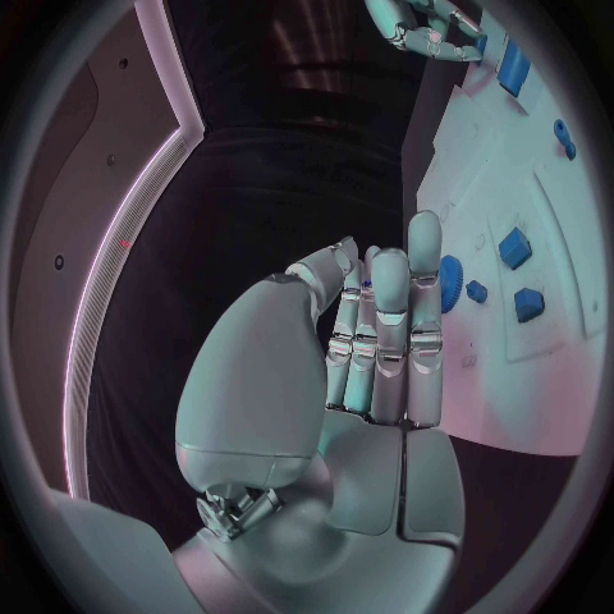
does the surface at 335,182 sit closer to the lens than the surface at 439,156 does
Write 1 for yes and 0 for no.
0

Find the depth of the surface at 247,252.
around 71.8 centimetres

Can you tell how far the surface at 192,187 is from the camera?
around 91.3 centimetres

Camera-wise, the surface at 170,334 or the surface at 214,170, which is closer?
the surface at 170,334

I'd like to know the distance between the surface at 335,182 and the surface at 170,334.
around 101.8 centimetres

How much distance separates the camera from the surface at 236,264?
around 70.5 centimetres

